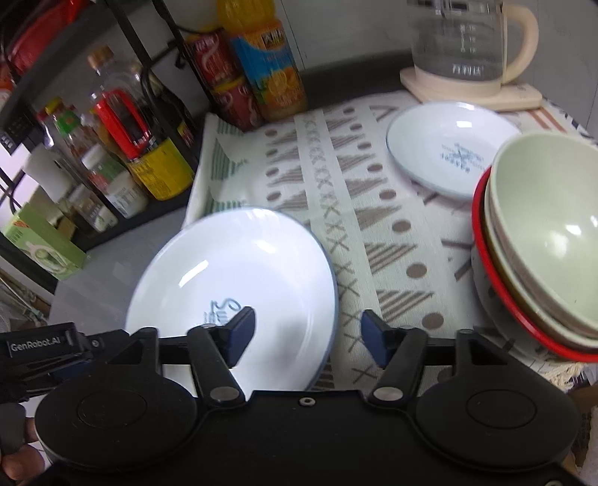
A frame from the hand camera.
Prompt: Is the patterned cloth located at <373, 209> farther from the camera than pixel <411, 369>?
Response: Yes

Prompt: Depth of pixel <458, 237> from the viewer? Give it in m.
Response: It's roughly 0.221m from the lens.

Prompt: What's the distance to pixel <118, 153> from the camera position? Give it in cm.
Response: It's roughly 31.9cm from the lens.

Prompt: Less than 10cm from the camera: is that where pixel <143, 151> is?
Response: No

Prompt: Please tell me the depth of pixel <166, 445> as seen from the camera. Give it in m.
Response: That's 0.036m.

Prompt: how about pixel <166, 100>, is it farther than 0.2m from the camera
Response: Yes

